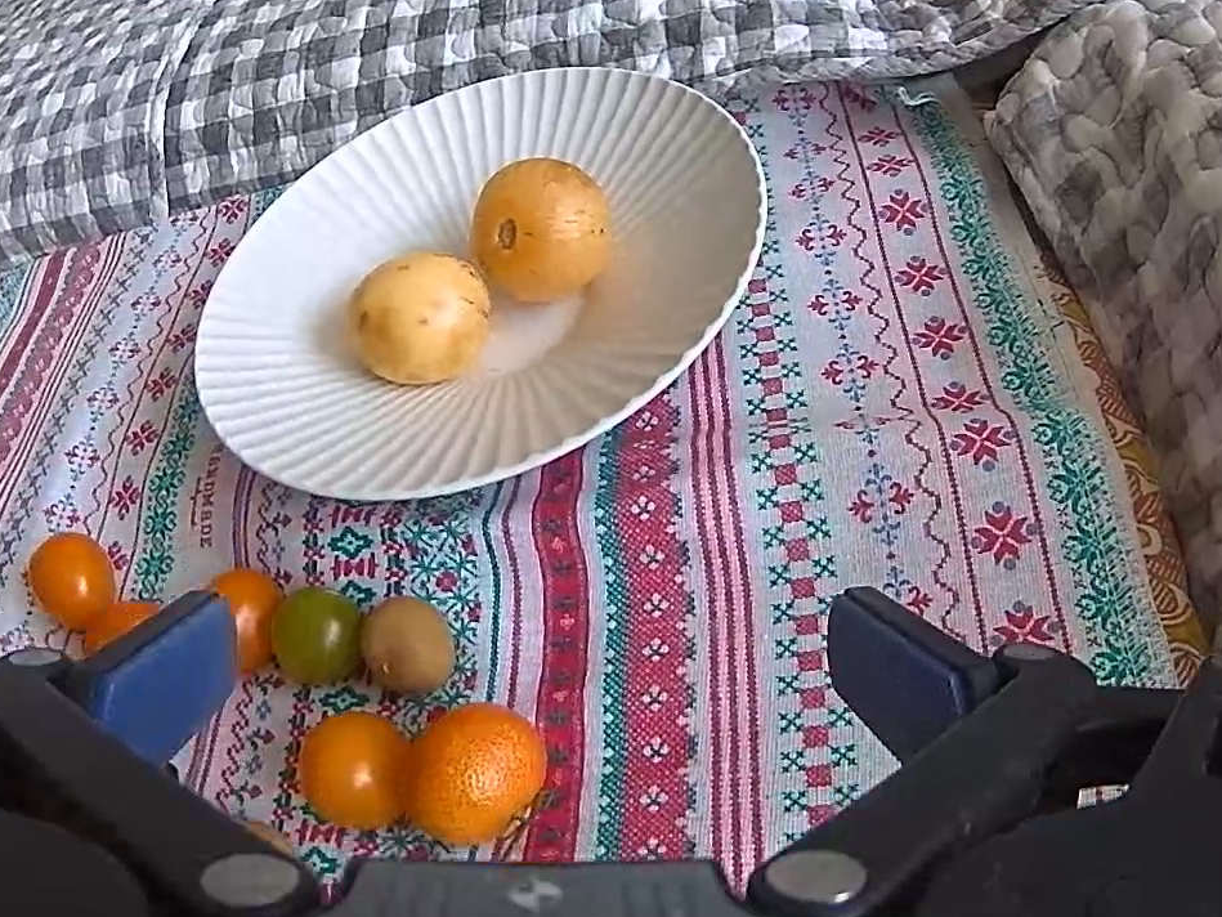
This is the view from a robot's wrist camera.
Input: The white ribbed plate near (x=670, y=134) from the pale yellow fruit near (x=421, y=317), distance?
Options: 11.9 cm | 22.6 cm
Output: 11.9 cm
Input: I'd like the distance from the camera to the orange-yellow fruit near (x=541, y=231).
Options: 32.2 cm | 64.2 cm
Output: 32.2 cm
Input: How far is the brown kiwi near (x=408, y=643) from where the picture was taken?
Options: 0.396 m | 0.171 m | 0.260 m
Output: 0.260 m
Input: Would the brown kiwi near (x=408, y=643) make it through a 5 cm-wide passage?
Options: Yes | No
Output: Yes
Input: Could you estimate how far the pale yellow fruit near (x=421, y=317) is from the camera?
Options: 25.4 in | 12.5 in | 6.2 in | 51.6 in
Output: 12.5 in
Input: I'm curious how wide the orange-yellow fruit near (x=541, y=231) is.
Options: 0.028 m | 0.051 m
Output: 0.051 m
